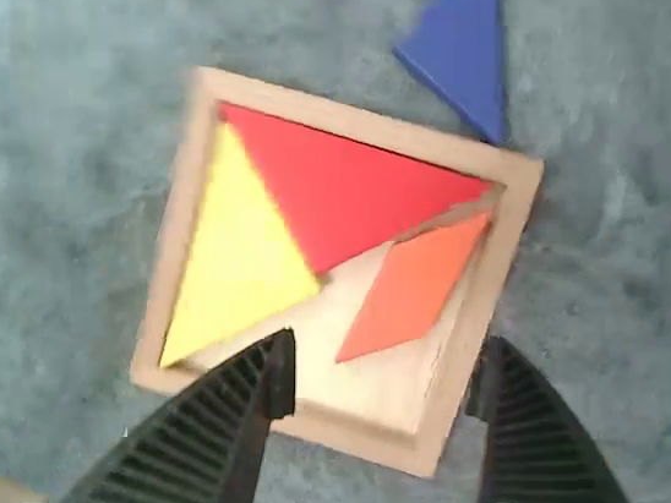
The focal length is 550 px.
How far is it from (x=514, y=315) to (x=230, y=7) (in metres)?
0.149

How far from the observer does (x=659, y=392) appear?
7.92 inches

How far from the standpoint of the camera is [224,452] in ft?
0.294

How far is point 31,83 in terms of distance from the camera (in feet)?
0.671

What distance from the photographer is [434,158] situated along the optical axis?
18.7cm

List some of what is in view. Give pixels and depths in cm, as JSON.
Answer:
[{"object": "larger red triangle", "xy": [348, 187], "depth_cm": 19.1}, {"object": "blue triangle", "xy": [464, 47], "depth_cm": 18.0}, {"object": "orange parallelogram", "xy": [415, 288], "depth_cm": 19.3}, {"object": "yellow triangle", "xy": [239, 262], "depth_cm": 20.0}, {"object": "square wooden tray", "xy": [360, 130], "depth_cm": 18.8}]

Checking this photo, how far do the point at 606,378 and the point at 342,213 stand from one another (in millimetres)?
114

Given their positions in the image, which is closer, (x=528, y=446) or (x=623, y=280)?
(x=528, y=446)

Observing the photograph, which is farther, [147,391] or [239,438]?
[147,391]

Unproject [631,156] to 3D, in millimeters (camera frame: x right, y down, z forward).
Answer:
(101, -32, 189)

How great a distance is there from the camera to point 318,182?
0.191 m

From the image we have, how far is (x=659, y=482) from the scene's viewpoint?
0.675ft

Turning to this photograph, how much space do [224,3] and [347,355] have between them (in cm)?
13.1

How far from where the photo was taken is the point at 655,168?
0.189 meters

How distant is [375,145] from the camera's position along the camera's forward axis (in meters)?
0.189

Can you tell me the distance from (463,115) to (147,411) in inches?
6.49

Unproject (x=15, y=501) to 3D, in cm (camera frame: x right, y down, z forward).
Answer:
(-13.0, 10.1, 22.3)

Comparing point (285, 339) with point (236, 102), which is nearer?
point (285, 339)
